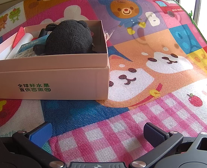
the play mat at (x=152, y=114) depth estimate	17.4 cm
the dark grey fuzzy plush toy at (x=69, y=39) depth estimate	18.0 cm
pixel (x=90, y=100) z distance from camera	19.1 cm
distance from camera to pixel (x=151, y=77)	24.4 cm
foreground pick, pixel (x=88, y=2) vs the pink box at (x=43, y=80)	The pink box at (x=43, y=80)
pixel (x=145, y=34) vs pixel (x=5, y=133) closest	Pixel (x=5, y=133)
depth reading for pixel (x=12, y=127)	14.8 cm
